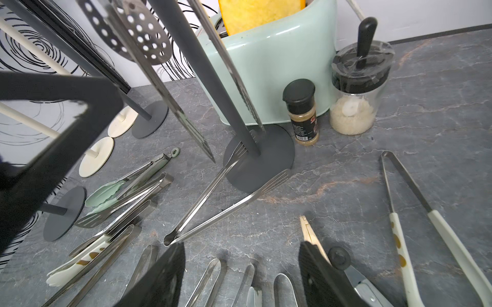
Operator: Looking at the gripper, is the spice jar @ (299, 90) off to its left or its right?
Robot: Right
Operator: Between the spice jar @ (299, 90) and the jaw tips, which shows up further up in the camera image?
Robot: The spice jar @ (299, 90)
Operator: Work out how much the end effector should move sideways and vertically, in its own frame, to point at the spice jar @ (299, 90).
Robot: Right: 2.9 in; up: 2.2 in
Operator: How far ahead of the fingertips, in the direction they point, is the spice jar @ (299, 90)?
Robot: 6.8 in
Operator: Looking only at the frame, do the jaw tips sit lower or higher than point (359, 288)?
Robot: Higher
